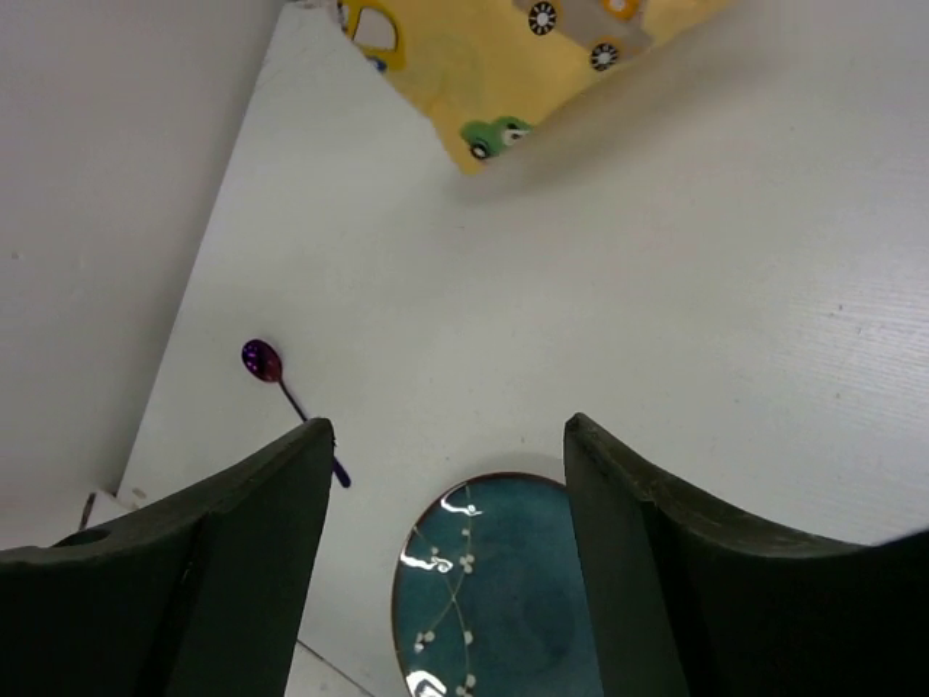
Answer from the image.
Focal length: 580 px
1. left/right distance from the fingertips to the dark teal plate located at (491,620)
Approximately 0.024 m right.
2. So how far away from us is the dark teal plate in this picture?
About 0.439 m from the camera.
